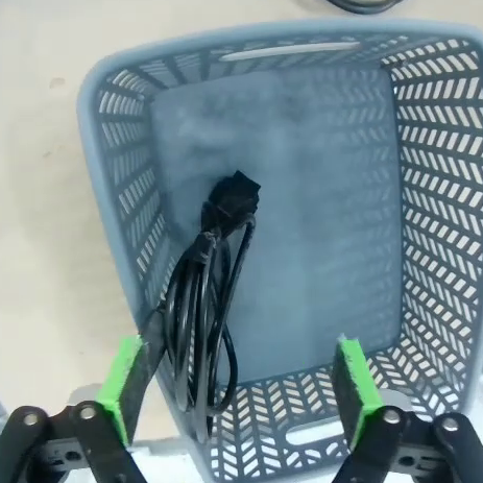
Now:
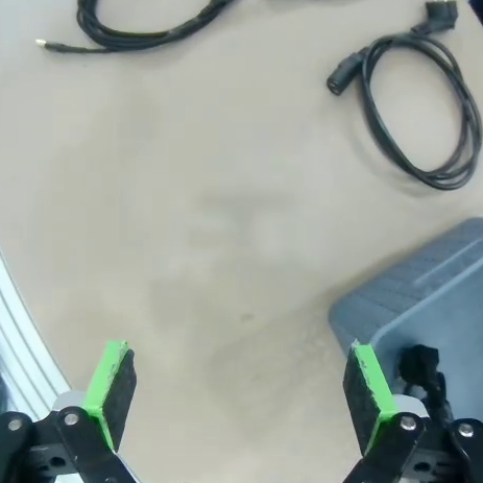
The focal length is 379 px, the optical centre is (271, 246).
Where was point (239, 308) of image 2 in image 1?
[54, 70]
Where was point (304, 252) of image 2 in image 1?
[141, 25]
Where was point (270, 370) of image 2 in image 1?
[65, 152]
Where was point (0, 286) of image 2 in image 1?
out of view
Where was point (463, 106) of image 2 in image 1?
out of view
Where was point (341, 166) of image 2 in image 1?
out of view
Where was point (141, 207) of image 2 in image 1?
out of view
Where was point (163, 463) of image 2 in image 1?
out of view
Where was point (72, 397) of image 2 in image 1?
on the gripper
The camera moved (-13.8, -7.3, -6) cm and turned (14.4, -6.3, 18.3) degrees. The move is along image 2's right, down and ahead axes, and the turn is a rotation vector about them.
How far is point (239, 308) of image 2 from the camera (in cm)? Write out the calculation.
In image 1: (54, 70)
Lens distortion: too large to triangulate
Depth by eye ~ 34.1 cm
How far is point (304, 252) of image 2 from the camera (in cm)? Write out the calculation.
In image 1: (141, 25)
Lens distortion: too large to triangulate
Depth by eye ~ 34.6 cm
